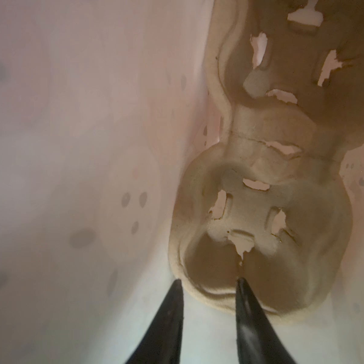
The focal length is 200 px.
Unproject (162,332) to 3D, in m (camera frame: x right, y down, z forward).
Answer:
(-0.006, 0.044, 0.067)

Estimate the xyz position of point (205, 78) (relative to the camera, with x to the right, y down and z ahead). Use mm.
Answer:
(16, -63, 128)

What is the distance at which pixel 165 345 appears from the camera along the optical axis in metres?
0.063

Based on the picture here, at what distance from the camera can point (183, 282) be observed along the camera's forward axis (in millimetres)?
143

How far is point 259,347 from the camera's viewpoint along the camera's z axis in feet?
0.191

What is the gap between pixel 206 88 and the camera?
13.6 centimetres

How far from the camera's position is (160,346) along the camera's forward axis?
0.205 feet

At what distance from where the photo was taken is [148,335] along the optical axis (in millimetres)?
66

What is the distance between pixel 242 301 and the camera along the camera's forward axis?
77mm

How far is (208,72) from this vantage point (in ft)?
0.399
